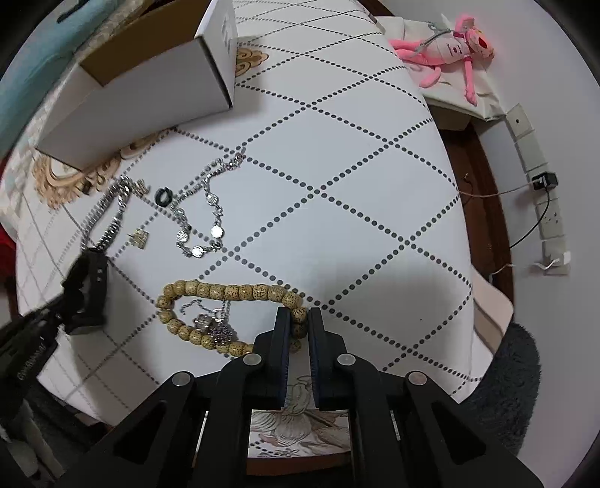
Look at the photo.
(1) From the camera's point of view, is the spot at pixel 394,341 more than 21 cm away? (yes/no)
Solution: no
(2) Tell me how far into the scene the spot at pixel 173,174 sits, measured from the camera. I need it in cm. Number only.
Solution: 14.0
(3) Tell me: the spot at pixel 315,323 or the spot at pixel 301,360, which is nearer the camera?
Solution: spot at pixel 315,323
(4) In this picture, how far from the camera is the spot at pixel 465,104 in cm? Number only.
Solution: 38.8
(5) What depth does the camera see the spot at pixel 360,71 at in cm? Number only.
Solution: 14.1
